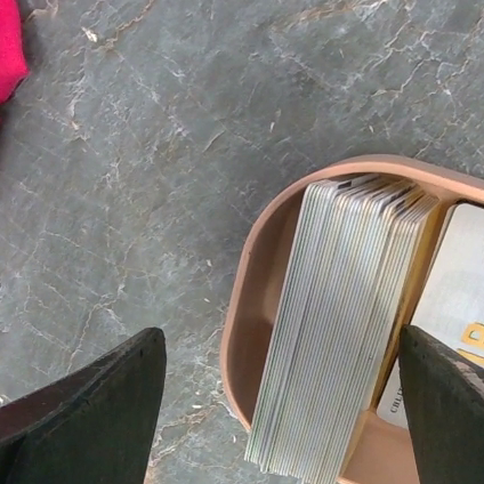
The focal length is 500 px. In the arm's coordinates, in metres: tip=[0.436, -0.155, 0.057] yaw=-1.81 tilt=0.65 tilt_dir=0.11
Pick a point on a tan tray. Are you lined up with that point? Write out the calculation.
Tan tray: pixel (380, 467)
Spot straight below the gripper: (280, 337)
Error right in the picture ≈ 0.032 m
Error up in the picture ≈ -0.048 m
Picture right, in the arm's axes = (cos(yaw), sin(yaw)) = (cos(-1.81), sin(-1.81)) = (-0.237, -0.972)
Picture up, in the arm's axes = (-sin(yaw), cos(yaw)) = (0.972, -0.237)
Move = error right × picture right + error up × picture up = 0.032 × (-0.237, -0.972) + (-0.048) × (0.972, -0.237) = (-0.054, -0.020) m
Goal = tip + move = (0.436, -0.155) + (-0.054, -0.020) = (0.382, -0.175) m
Length of the move = √((-0.054)² + (-0.020)²) = 0.058 m
Lined up (within 0.02 m)? 0.058 ≥ 0.02, so no
